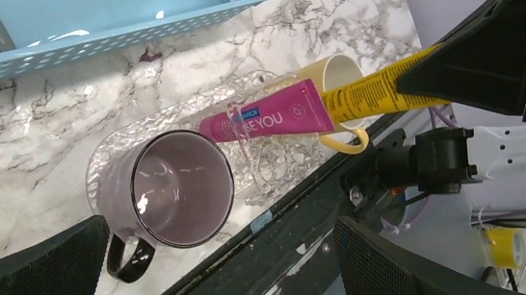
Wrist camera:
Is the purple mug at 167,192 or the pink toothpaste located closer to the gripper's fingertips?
the pink toothpaste
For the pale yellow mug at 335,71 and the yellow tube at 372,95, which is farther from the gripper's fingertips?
the pale yellow mug
